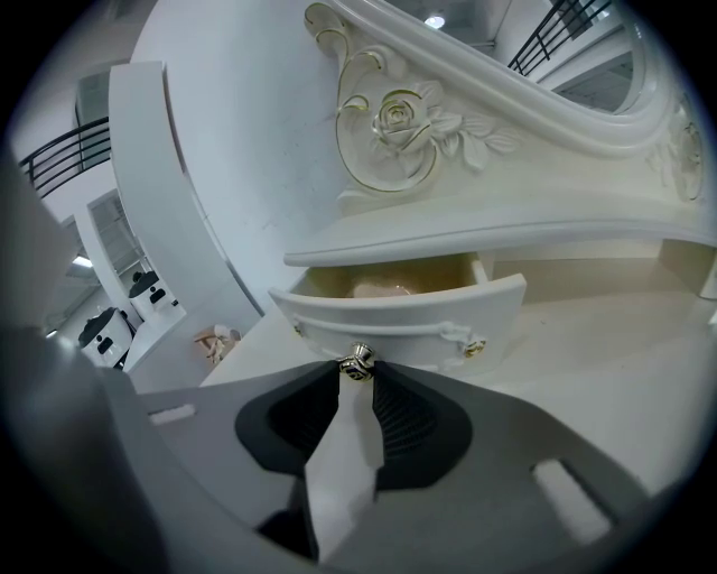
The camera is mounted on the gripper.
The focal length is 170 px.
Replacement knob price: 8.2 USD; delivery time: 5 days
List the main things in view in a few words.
gripper, dressing table, drawer, mirror, railings, rice cookers or similar appliances
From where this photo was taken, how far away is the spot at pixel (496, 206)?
10.8 centimetres
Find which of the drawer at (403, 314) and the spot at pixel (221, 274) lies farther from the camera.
The spot at pixel (221, 274)
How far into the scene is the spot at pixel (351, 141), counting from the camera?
17.7 centimetres
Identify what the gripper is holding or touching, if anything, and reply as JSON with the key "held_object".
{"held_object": "metallic drawer knob"}
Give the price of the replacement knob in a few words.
8.2 USD
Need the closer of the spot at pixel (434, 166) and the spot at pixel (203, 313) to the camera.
The spot at pixel (434, 166)
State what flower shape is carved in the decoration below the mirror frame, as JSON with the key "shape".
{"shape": "rose"}
